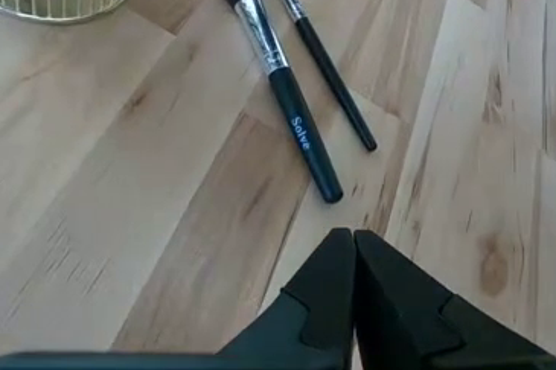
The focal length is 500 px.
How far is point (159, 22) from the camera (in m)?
0.235
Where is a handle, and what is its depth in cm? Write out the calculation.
Pixel: (285, 87)
Endpoints: (277, 69), (335, 202)
Size in the image = √((335 − 277)² + (202 − 69)²) = 145 px
Actual size ≈ 7.1 cm
Distance = focal length × actual size ÷ size in the image = 500 × 7.1 ÷ 145 = 24.5 cm
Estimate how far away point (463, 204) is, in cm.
26.8
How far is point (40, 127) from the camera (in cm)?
19.0
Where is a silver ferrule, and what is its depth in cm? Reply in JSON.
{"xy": [252, 12], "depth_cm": 25.2}
